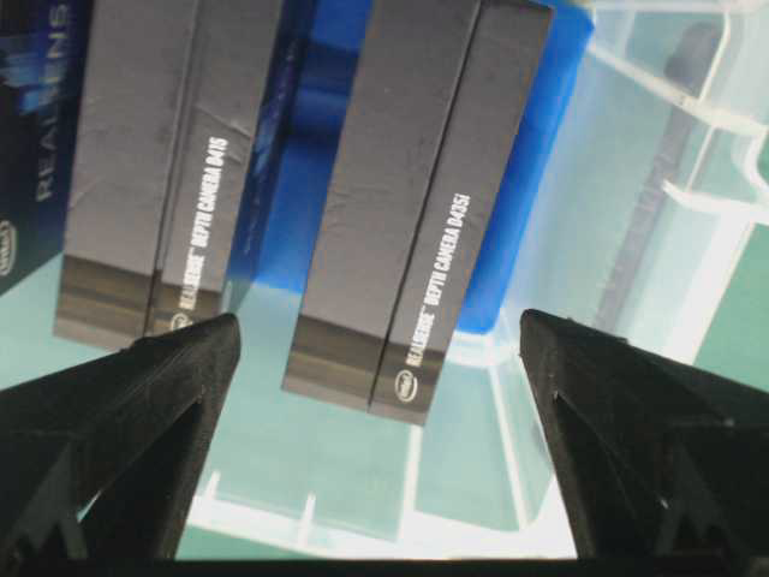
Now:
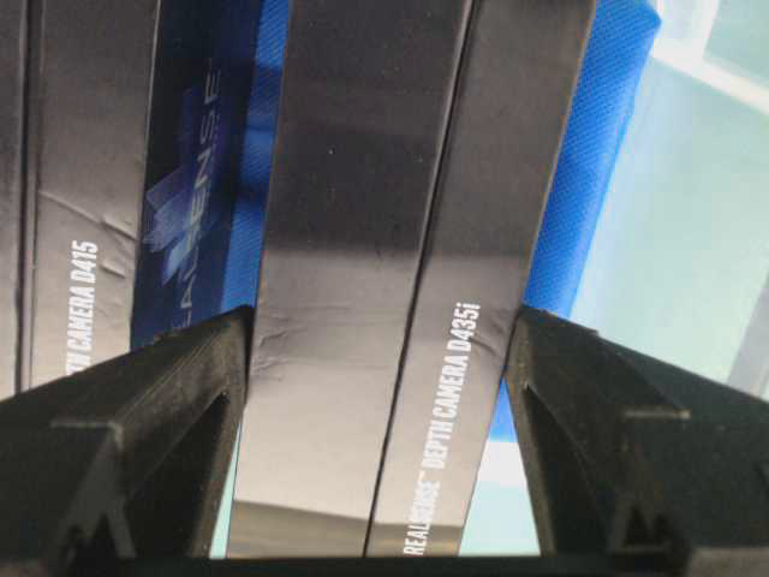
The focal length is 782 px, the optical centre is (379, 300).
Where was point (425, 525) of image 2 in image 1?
[422, 344]
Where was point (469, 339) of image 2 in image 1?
[461, 219]
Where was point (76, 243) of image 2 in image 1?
[212, 139]
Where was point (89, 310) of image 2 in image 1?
[215, 184]
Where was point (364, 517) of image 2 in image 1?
[382, 336]
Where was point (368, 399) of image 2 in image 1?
[392, 252]
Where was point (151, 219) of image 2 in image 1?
[259, 128]
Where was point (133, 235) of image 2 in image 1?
[250, 135]
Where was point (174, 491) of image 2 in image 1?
on the gripper
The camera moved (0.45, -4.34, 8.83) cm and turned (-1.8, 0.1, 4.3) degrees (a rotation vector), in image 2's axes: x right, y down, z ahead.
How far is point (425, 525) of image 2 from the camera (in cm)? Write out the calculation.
Match in image 1: (422, 344)
Lens distortion: small
Corrected for the turn = (422, 344) rotated by (1.8, -0.1, -4.3) degrees = (423, 316)
Parallax in y = 316 - 525 = -209 px
Pixels from centre = 316 - 300 = 16 px
Depth = (focal length × move down - pixels from centre × move ahead) / parallax = (782 × (-4.34) - 16 × 8.83) / (-209) = (-3393.88 - 141.28) / (-209) = -3535.16 / (-209) = 16.9 cm
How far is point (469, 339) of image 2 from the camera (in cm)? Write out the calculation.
Match in image 1: (461, 219)
Lens distortion: small
Corrected for the turn = (461, 219) rotated by (1.8, -0.1, -4.3) degrees = (453, 188)
Parallax in y = 188 - 339 = -151 px
Pixels from centre = 188 - 300 = -112 px
Depth = (focal length × move down - pixels from centre × move ahead) / parallax = (782 × (-4.34) - (-112) × 8.83) / (-151) = (-3393.88 - (-988.96)) / (-151) = -2404.92 / (-151) = 15.9 cm
